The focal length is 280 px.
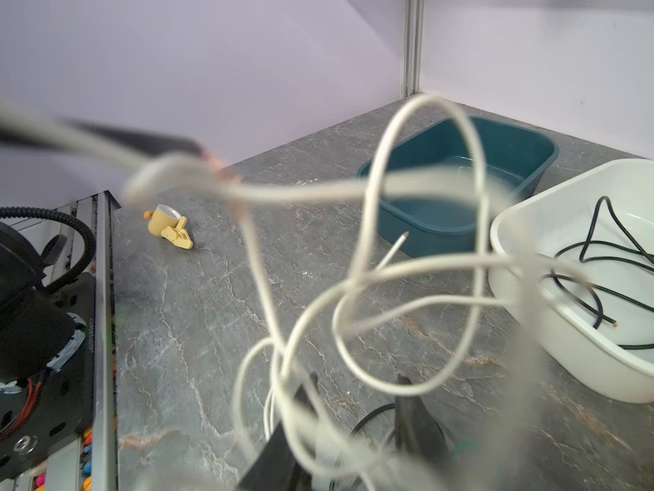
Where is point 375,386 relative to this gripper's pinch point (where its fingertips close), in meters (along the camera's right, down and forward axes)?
(0.030, 0.054, 0.117)

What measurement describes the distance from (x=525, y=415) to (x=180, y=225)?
0.43 metres

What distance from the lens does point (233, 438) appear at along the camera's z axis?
0.733ft

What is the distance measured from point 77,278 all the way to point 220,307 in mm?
193

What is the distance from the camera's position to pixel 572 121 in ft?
1.49

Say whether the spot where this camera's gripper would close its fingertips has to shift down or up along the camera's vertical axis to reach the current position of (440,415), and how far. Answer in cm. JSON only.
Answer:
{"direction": "down", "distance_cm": 7.3}

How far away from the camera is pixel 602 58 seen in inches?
15.21

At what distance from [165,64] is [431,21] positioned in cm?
57.5

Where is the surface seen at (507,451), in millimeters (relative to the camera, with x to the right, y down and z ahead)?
(125, 133, 182)

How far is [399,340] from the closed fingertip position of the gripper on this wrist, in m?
0.17

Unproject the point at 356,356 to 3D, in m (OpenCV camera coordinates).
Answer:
(0.027, 0.092, 0.247)

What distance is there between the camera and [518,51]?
485 mm

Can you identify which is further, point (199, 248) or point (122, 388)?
point (199, 248)

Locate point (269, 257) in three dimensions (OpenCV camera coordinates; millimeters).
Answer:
(-70, 13, 353)

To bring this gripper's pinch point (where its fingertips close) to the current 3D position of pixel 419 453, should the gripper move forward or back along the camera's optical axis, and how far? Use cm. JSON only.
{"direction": "back", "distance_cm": 3.4}

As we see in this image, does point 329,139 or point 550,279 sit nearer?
point 550,279

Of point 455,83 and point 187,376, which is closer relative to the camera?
point 187,376

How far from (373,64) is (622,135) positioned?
1.688 feet

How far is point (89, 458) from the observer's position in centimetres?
23.9

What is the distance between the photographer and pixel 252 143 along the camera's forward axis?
0.60m

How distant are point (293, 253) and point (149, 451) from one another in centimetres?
20.6

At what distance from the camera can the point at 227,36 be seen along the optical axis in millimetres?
492

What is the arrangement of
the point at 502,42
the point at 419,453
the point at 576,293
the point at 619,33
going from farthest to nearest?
the point at 502,42 > the point at 619,33 > the point at 576,293 > the point at 419,453

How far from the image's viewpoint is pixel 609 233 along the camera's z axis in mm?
279

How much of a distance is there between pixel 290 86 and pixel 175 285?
1.459 ft

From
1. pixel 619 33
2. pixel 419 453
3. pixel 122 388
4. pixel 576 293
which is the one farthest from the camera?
pixel 619 33

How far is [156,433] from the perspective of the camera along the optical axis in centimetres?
23.8
